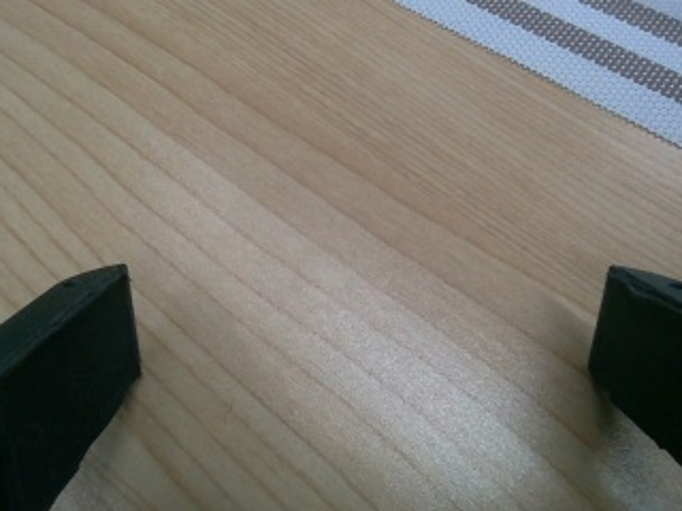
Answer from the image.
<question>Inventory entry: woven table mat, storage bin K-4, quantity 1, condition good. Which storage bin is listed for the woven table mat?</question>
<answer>Bin K-4</answer>
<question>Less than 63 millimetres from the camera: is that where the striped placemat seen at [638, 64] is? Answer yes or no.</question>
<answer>no</answer>
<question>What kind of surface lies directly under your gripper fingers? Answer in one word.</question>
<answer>Wooden</answer>
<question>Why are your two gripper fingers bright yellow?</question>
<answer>They aren't yellow; they're black.</answer>
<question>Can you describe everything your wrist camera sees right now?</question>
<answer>I see a light wooden surface with diagonal grain and a soft patch of reflected light. A woven mat with white and brownish-grey stripes comes in at the top right corner. My two dark gripper fingers are open at the left and right edges, with nothing between them.</answer>
